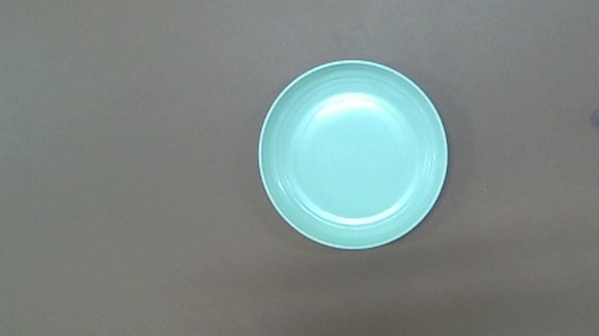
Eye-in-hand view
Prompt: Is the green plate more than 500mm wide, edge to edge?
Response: no

